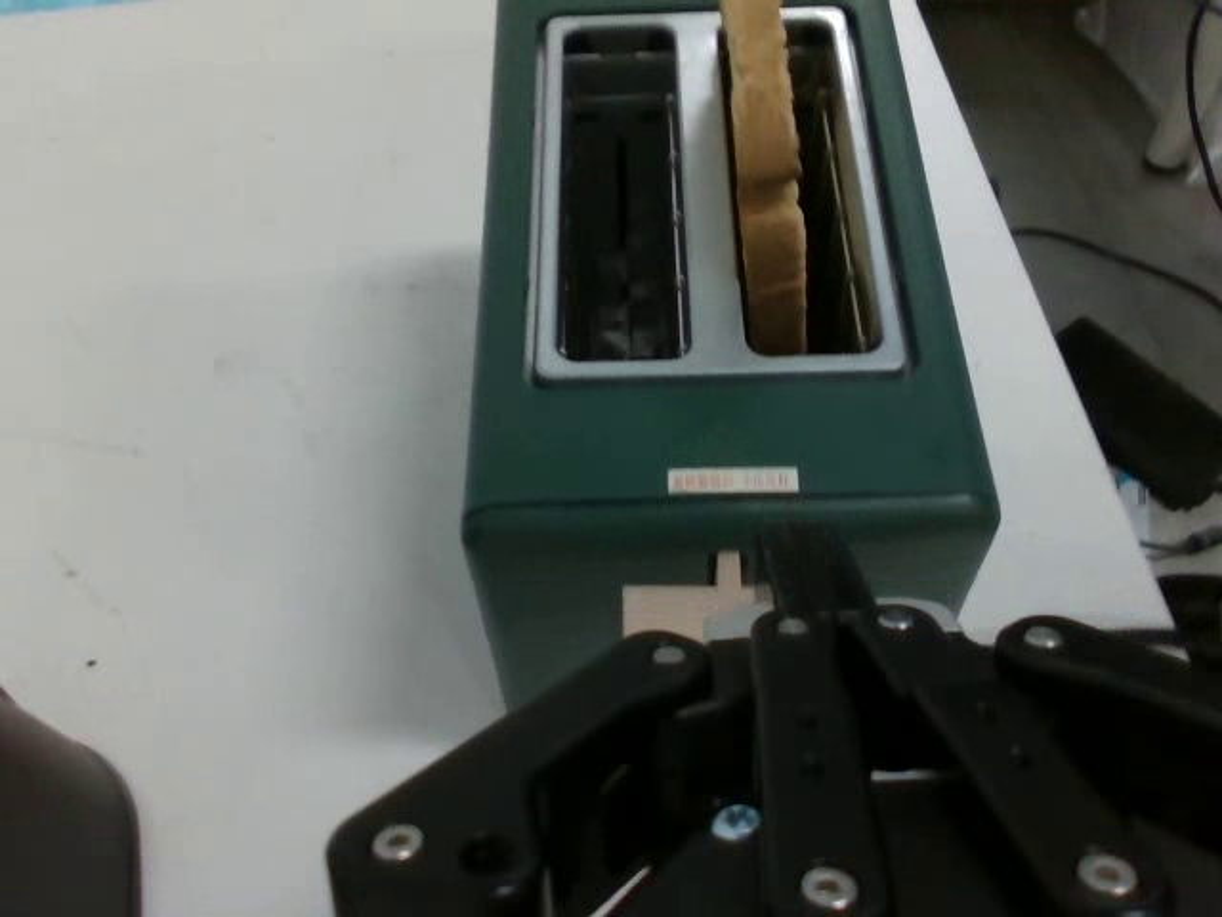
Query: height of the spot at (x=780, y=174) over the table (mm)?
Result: 194
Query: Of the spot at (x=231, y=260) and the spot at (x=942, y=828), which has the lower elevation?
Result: spot at (x=231, y=260)
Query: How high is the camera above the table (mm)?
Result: 397
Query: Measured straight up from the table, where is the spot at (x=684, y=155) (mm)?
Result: 160
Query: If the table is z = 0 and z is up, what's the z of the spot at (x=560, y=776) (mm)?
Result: 272
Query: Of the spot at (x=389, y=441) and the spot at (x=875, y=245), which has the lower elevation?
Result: spot at (x=389, y=441)
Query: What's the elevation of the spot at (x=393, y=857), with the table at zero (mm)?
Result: 287
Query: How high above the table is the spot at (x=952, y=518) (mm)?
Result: 160
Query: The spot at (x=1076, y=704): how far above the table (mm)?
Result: 260
